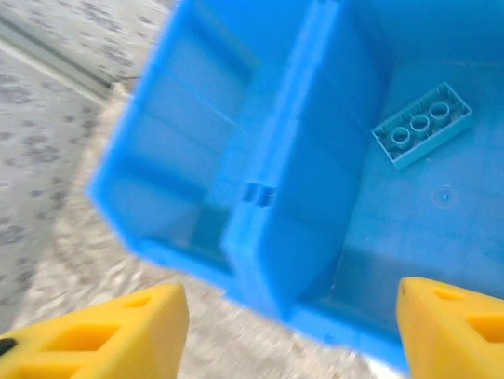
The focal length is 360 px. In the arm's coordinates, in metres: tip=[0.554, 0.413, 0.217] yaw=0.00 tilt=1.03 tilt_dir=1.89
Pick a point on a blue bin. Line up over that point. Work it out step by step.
Blue bin: pixel (283, 200)
Spot straight below the gripper: (422, 332)
Error right in the image ≈ -0.043 m
Error up in the image ≈ 0.064 m
Image right, in the arm's axes = (cos(yaw), sin(yaw)) = (cos(0.00), sin(0.00)) = (1.000, 0.000)
Image up, in the arm's axes = (-sin(yaw), cos(yaw)) = (0.000, 1.000)
Move = error right × image right + error up × image up = -0.043 × (1.000, 0.000) + 0.064 × (0.000, 1.000) = (-0.043, 0.064) m
Goal = tip + move = (0.554, 0.413) + (-0.043, 0.064) = (0.511, 0.477) m
Length of the move = √((-0.043)² + 0.064²) = 0.077 m
Lined up before the move (within 0.02 m)? 0.077 ≥ 0.02, so no
